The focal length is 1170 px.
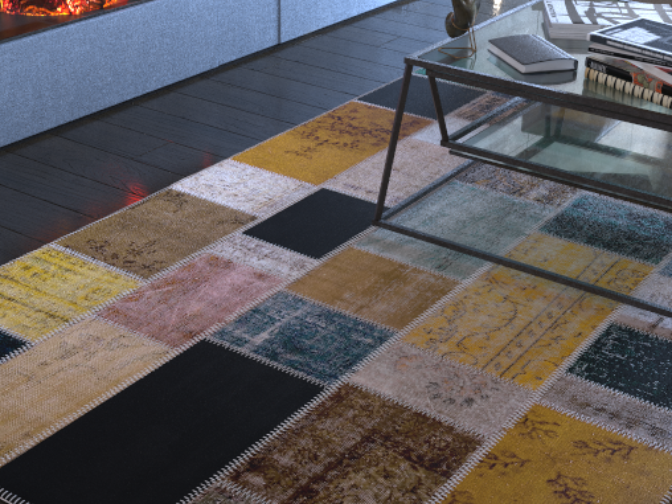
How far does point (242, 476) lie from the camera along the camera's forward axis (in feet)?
6.05

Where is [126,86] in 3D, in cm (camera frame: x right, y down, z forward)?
(-59, -47, 332)

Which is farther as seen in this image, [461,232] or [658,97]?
[461,232]

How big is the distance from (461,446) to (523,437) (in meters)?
0.11

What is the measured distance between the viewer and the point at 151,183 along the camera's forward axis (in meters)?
2.86

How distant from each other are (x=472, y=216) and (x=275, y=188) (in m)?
0.48

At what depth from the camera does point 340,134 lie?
3.15m

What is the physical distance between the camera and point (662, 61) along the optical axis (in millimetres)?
2208

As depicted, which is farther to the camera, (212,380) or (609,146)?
(609,146)

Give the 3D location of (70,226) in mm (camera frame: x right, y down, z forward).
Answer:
(-588, -57, 2642)

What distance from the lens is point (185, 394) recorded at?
80.4 inches

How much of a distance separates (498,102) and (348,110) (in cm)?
45

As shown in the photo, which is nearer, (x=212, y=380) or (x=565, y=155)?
(x=212, y=380)

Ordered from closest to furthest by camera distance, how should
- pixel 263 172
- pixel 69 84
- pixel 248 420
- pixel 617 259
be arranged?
pixel 248 420
pixel 617 259
pixel 263 172
pixel 69 84

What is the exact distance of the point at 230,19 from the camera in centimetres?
362

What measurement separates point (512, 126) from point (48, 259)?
1.07 m

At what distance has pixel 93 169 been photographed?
2.93 m

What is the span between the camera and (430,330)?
2240 millimetres

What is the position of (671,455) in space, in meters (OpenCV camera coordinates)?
(0.54, 0.33, 1.89)

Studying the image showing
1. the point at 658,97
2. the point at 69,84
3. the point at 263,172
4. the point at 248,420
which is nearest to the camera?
the point at 248,420

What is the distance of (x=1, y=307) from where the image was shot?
230 cm

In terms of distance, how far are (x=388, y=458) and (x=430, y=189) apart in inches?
40.1

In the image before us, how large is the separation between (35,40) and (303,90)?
2.72 feet
